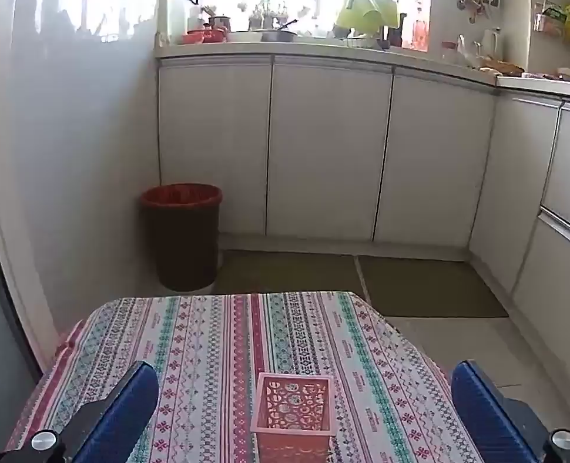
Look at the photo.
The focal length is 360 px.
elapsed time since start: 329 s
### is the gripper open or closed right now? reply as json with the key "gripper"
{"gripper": "open"}

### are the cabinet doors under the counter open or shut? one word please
shut

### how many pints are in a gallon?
8 pints

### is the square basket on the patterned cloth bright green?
no, the square basket on the cloth is pink.

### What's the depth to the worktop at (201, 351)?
The depth is 0.521 m.

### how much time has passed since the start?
329 seconds

